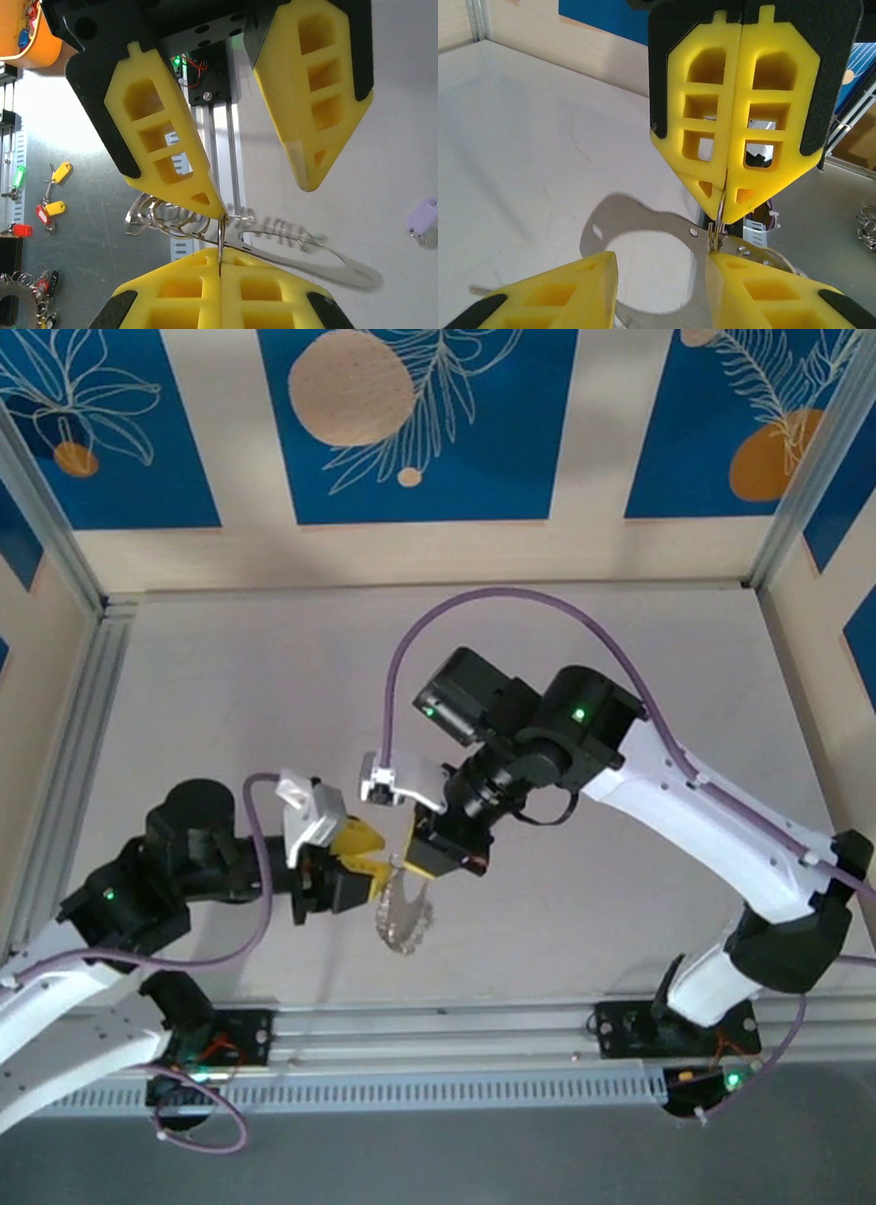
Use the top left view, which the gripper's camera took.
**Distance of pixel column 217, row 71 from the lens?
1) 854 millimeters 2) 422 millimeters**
2)

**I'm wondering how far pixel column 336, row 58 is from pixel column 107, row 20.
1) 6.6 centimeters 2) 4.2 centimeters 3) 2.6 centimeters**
1)

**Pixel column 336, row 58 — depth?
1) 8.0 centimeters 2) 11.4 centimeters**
1)

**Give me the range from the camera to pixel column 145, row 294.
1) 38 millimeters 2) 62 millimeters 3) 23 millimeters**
2)

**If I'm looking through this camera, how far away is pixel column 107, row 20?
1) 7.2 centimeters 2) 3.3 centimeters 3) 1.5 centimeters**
1)

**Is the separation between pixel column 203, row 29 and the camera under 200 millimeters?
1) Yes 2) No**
1)

